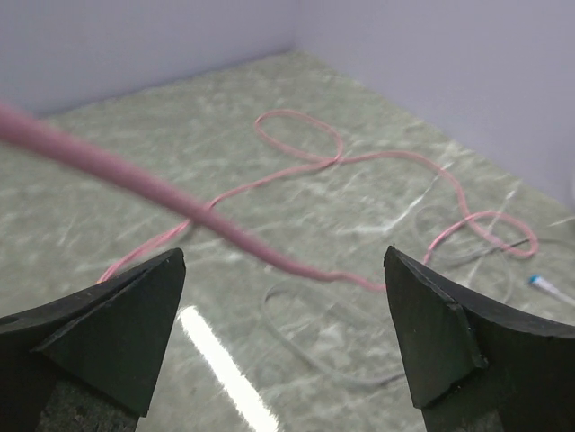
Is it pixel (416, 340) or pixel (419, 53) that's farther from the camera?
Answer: pixel (419, 53)
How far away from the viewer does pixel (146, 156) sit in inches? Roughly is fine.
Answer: 20in
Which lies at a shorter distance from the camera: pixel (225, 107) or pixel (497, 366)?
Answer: pixel (497, 366)
